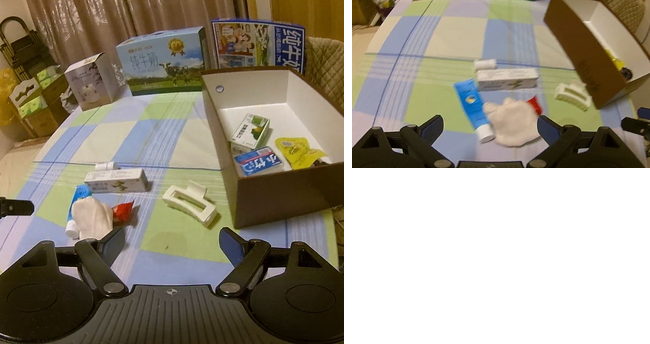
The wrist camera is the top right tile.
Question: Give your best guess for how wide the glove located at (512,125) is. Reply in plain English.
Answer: Best guess: 75 millimetres.

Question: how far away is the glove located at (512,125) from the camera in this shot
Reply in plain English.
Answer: I'd say 249 millimetres.

